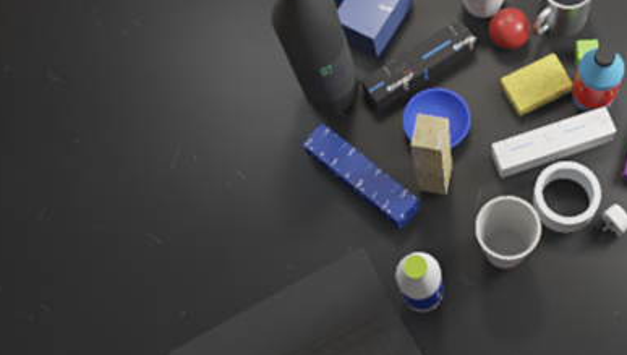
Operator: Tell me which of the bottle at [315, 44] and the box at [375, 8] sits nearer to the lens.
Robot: The bottle.
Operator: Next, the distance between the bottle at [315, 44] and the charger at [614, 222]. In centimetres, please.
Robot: 49 cm.
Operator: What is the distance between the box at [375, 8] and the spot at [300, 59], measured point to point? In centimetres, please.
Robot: 21 cm.
